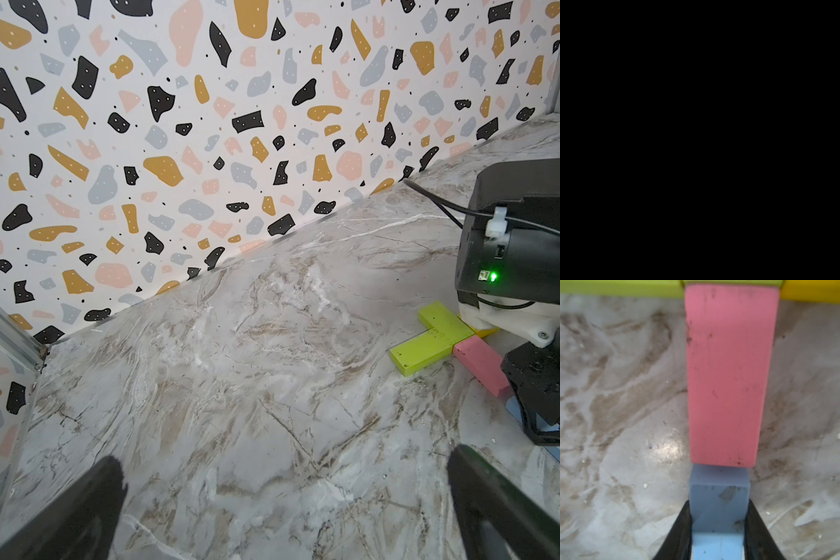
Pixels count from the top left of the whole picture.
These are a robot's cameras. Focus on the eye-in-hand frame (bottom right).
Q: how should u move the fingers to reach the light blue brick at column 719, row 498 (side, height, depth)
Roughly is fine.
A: left 0 centimeters, up 2 centimeters, back 1 centimeter
